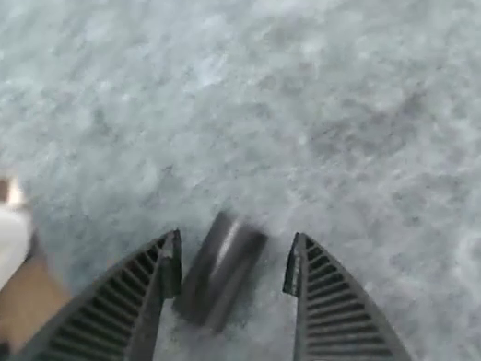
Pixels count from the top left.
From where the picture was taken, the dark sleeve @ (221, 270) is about 13.0 centimeters away.
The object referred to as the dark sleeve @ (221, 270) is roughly 3.5 centimeters long.
